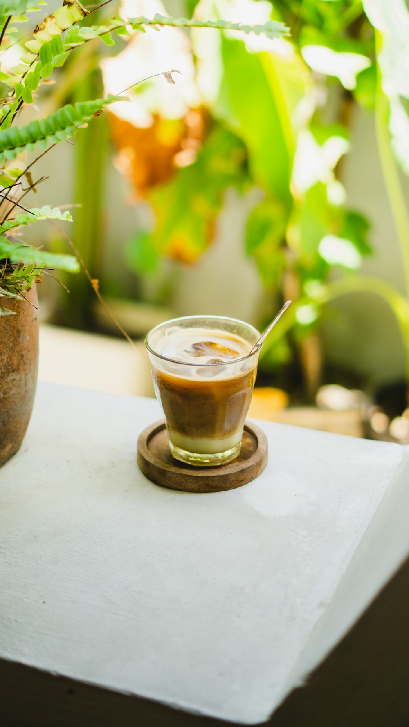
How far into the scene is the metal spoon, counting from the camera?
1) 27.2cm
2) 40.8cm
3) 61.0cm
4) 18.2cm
3
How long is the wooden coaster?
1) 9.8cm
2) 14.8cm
1
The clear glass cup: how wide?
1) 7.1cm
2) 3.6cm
1
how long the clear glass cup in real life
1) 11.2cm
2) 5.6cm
1
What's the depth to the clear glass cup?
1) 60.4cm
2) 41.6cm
1
